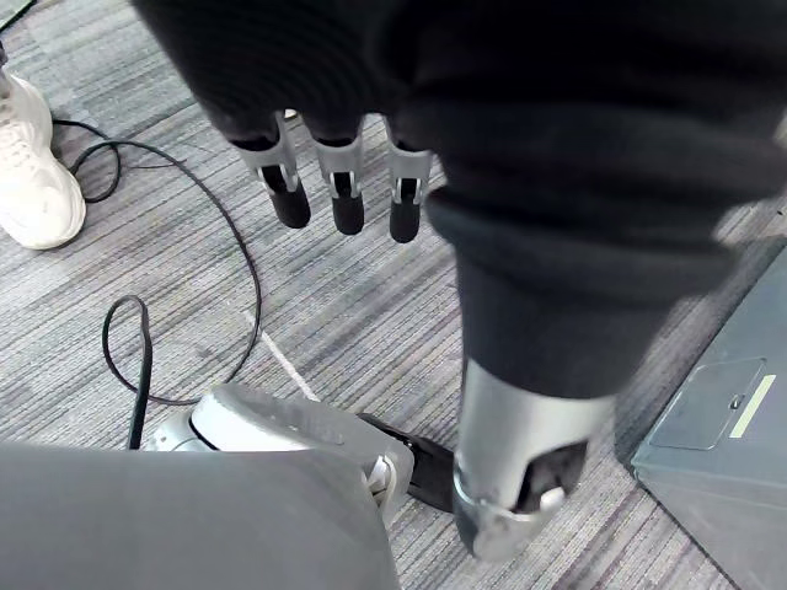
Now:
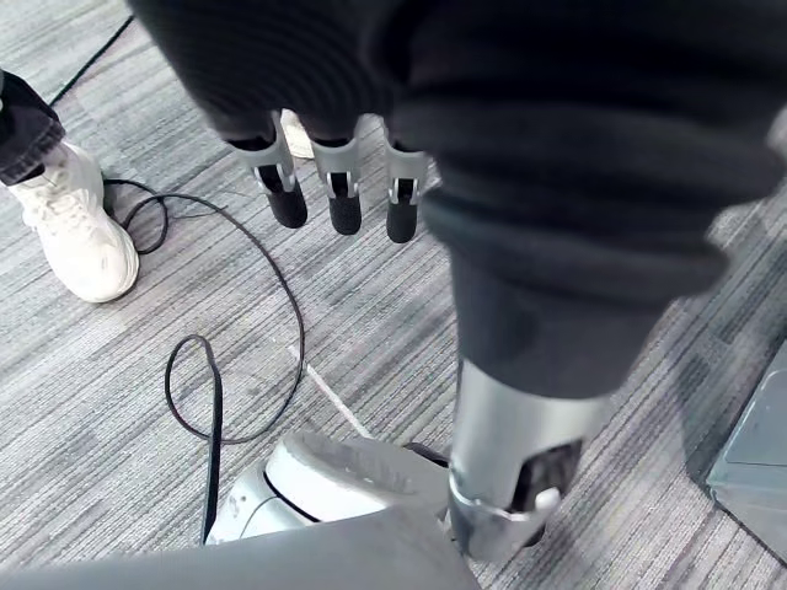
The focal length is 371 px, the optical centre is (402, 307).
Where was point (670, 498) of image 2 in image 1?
[598, 476]
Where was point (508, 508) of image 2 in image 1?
on the gripper
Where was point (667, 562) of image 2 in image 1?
[589, 533]
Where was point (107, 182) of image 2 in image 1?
[56, 122]
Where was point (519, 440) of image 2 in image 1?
moved
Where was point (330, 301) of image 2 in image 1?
[289, 269]
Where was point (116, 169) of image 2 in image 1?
[66, 109]
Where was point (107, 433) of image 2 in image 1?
[44, 386]
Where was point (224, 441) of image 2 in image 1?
[169, 402]
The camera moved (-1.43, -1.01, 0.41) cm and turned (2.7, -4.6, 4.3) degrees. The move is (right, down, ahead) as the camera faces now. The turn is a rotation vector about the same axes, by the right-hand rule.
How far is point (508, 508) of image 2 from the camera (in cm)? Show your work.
In image 1: it moves with the camera, so can't triangulate
Depth ≈ 8.0 cm
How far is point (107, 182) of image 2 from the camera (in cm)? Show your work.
In image 1: (56, 122)
Lens distortion: small
Corrected for the turn = (56, 122) rotated by (-2.7, 4.6, -4.3) degrees = (103, 178)
Parallax in x = 103 - 107 = -4 px, too small to triangulate
Depth ≈ 58.6 cm
